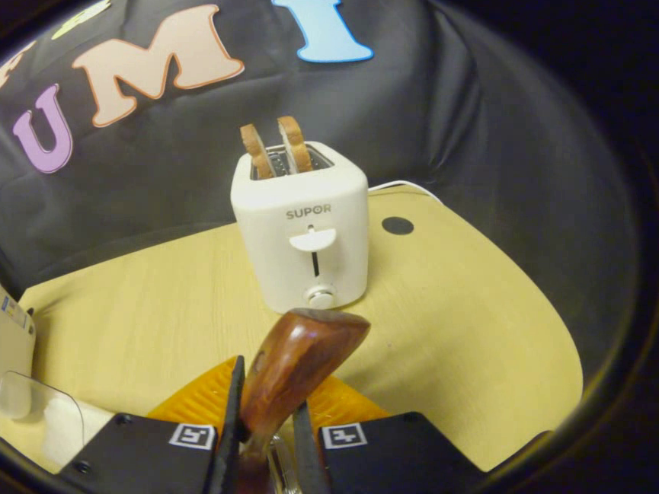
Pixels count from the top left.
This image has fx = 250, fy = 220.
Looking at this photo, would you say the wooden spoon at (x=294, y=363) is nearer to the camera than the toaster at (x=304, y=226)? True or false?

true

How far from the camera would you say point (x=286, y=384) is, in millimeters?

~76 mm

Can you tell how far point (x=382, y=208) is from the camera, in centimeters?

~44.5 cm

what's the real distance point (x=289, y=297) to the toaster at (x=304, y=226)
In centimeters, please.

~10.1 cm

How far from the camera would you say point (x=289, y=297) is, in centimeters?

~25.4 cm

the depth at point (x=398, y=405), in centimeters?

~18.2 cm

